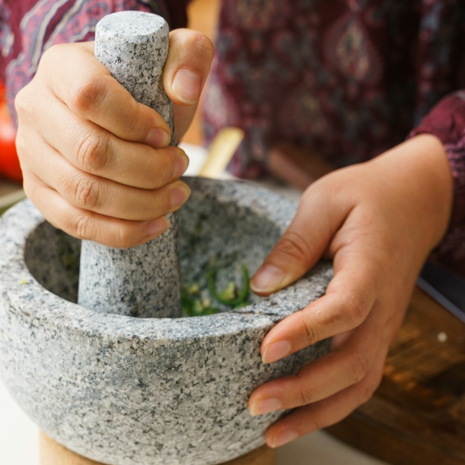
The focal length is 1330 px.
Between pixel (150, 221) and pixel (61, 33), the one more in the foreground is pixel (150, 221).
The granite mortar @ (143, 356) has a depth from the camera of 58.4 cm.
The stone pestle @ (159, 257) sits 64.4 cm from the camera.
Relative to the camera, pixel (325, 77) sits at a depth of 93.9 cm.
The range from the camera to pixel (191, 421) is 60.5 cm.
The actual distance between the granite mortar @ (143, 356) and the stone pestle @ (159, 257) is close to 7.7 cm.
